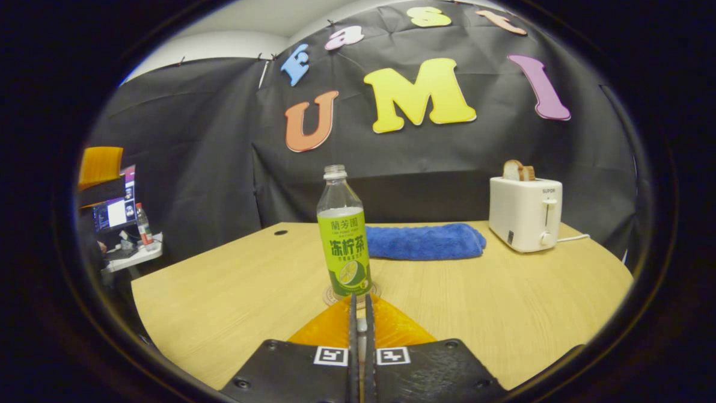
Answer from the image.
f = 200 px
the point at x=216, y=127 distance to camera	82.2 cm
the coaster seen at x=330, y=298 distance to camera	26.1 cm
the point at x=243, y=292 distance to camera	28.6 cm
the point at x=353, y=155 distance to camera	69.9 cm
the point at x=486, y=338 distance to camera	12.3 cm
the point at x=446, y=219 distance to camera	57.9 cm
